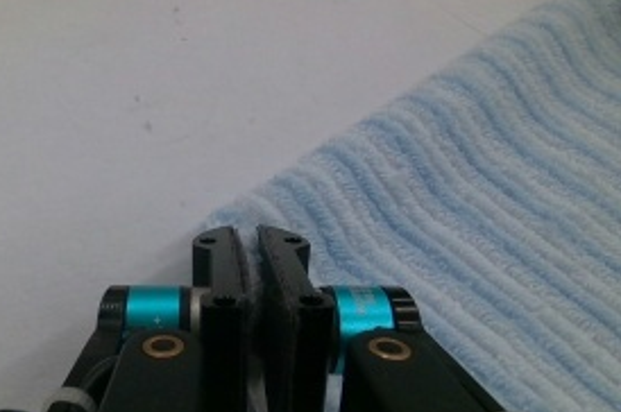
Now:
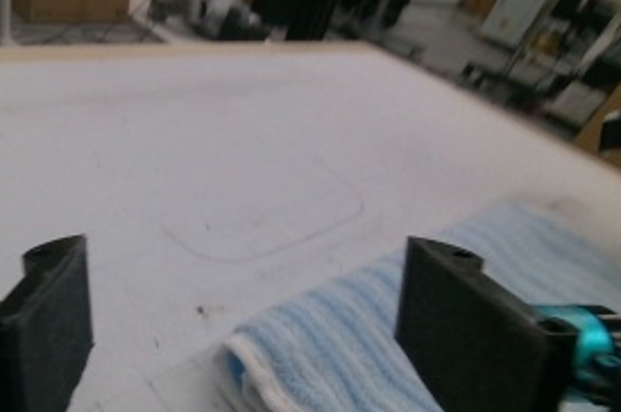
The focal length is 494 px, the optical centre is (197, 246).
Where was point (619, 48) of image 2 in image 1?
out of view
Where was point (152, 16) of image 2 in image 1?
out of view
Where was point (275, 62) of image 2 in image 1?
out of view
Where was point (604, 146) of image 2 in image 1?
out of view
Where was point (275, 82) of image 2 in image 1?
out of view
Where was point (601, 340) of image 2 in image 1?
on the gripper
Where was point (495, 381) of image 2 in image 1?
on the gripper
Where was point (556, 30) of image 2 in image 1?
out of view
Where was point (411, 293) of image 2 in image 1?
on the gripper
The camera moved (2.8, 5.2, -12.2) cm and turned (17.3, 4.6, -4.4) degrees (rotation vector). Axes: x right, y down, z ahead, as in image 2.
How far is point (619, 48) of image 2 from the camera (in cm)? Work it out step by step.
Match in image 1: out of view, so can't triangulate
Depth by eye ≈ 299.6 cm
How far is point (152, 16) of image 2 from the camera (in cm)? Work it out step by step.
Match in image 1: out of view, so can't triangulate
Depth by eye ≈ 255.1 cm
